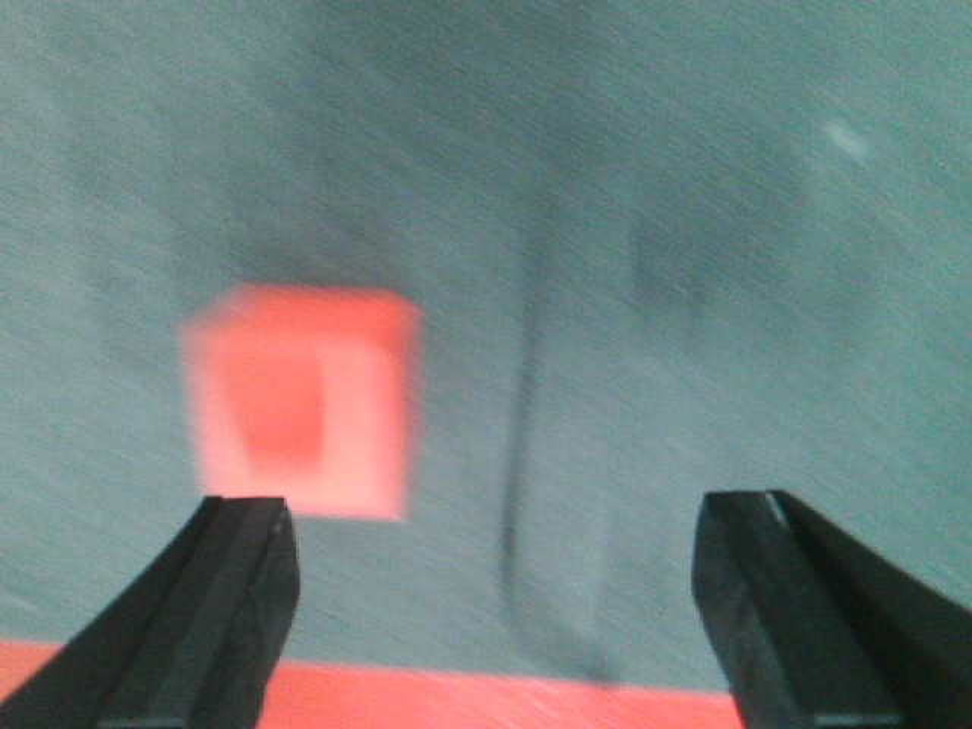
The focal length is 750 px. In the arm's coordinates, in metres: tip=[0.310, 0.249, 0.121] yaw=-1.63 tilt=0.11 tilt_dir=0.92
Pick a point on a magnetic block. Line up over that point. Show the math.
Magnetic block: pixel (301, 375)
Going straight down, the gripper lands at: (503, 408)
Gap right in the picture: about -0.042 m
Gap up in the picture: about 0.011 m
Picture right, in the arm's axes = (cos(yaw), sin(yaw)) = (cos(-1.63), sin(-1.63)) = (-0.059, -0.998)
Picture up, in the arm's axes = (-sin(yaw), cos(yaw)) = (0.998, -0.059)
Move = gap right * picture right + gap up * picture up = -0.042 * (-0.059, -0.998) + 0.011 * (0.998, -0.059) = (0.013, 0.041) m
New position = tip + move = (0.310, 0.249) + (0.013, 0.041) = (0.323, 0.290) m
Length of the move = sqrt(0.013^2 + 0.041^2) = 0.043 m
Lined up before the move (within 0.02 m)? 0.043 >= 0.02, so no
